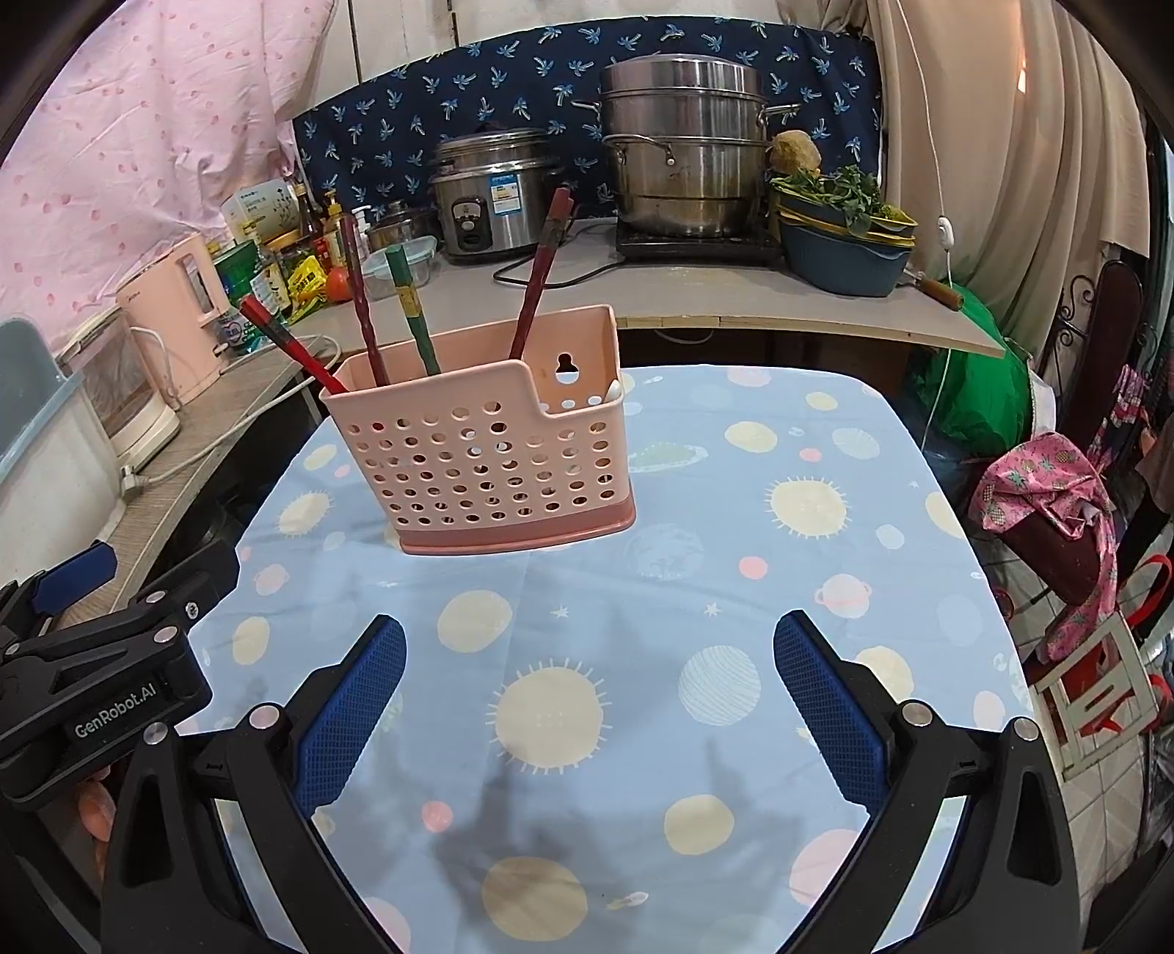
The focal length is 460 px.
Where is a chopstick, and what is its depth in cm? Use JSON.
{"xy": [250, 306], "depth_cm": 17.6}
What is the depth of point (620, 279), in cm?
63.0
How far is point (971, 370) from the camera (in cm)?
58.8
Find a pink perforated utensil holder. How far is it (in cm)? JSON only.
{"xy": [503, 455], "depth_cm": 27.3}
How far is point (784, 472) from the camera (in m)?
0.351
